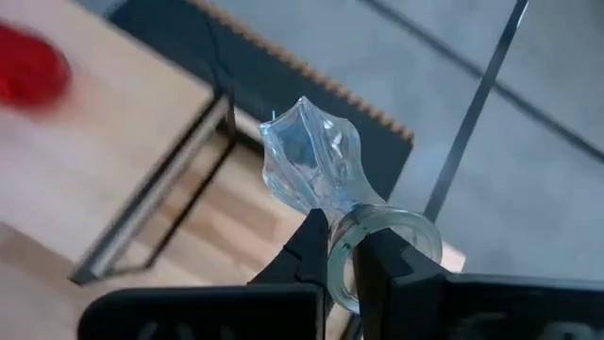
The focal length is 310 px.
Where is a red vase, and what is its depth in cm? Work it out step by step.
Position in the image: (34, 67)
Edges: (35, 36), (35, 107)
Span in pixels = 107 - 36 = 71 px
Physical span ≈ 5.7 cm
Distance from the camera = focal length * physical span / span in pixels = 310 * 5.7 / 71 = 24.9 cm
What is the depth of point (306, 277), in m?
0.06
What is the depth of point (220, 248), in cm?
41.9
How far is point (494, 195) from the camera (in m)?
1.55
